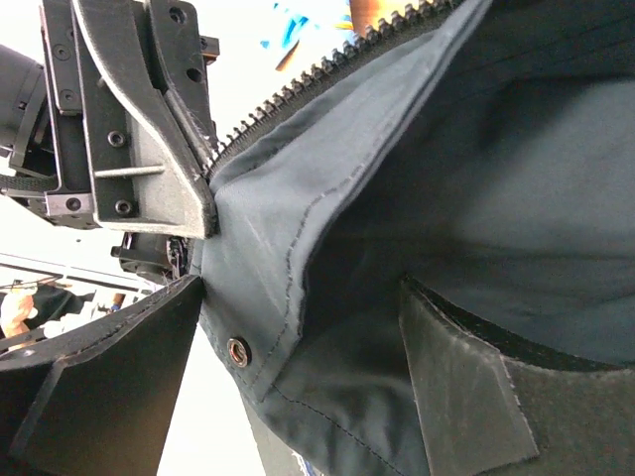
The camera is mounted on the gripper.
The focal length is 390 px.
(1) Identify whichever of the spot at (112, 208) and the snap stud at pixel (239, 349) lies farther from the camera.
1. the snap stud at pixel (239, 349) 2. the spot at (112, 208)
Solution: 2
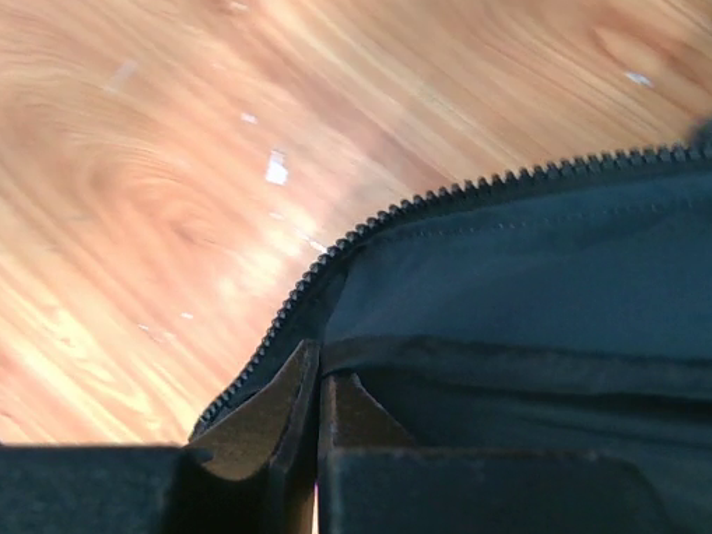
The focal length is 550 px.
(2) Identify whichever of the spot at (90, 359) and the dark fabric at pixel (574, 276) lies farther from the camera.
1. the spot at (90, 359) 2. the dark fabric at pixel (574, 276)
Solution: 1
